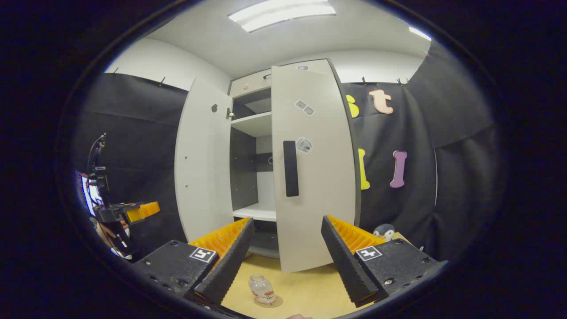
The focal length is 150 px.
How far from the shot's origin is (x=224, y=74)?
1.563 meters

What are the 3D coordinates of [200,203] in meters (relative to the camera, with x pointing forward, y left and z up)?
(0.394, 0.278, -0.153)

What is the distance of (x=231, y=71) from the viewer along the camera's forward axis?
5.400 ft

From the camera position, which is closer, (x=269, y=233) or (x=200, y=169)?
(x=200, y=169)

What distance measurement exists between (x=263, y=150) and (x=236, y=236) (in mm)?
767

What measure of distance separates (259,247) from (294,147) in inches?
23.73

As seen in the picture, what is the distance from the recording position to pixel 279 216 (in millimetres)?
358

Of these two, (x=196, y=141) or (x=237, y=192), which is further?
(x=237, y=192)

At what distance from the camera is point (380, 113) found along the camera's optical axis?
81.8cm

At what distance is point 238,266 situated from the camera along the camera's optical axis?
0.268 feet

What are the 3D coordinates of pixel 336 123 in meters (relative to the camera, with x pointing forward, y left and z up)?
(0.431, -0.173, 0.149)

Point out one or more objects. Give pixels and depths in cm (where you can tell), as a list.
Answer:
- penguin toy [384, 231]: 42.4 cm
- black handle [291, 168]: 35.7 cm
- small clear bottle [261, 287]
- round coaster [273, 304]

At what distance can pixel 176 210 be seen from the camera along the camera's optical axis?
67.7 cm

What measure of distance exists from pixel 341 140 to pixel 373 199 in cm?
67.6

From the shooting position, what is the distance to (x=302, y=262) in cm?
36.1

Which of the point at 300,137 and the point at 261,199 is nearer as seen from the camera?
the point at 300,137

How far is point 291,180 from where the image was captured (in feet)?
1.162

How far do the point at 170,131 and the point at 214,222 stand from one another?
71.0 centimetres
